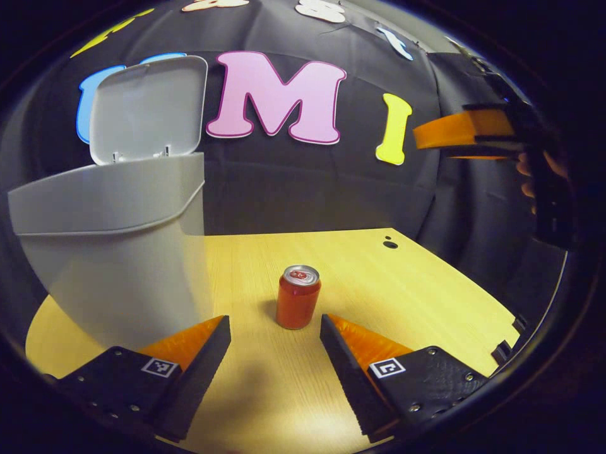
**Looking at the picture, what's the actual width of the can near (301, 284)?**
around 60 mm

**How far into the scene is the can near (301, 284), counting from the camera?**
around 276 mm

